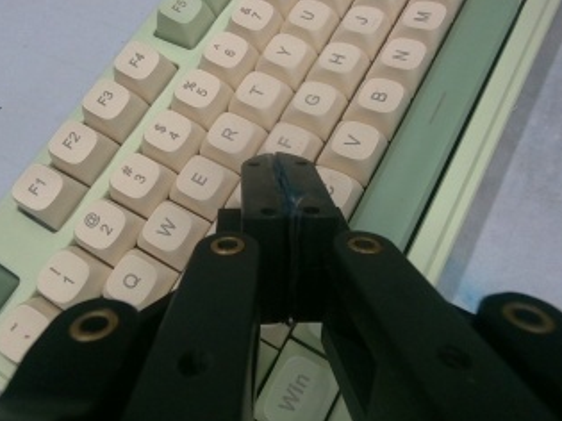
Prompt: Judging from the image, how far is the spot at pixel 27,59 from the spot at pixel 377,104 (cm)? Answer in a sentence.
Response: The distance separating the spot at pixel 27,59 and the spot at pixel 377,104 is roughly 19.2 cm.

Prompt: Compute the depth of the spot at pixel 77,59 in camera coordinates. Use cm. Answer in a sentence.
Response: Relative to the camera, the spot at pixel 77,59 sits at a depth of 19.7 cm.

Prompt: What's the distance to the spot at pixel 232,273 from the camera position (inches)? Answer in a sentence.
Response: Along the camera's viewing axis, the spot at pixel 232,273 is 2.7 in out.

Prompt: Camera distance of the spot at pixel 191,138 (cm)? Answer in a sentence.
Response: Seen from the camera, the spot at pixel 191,138 lies at a depth of 12.9 cm.

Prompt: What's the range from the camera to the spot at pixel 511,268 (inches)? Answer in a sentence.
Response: The spot at pixel 511,268 appears at a camera distance of 5.2 in.

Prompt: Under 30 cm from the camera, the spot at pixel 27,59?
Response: yes

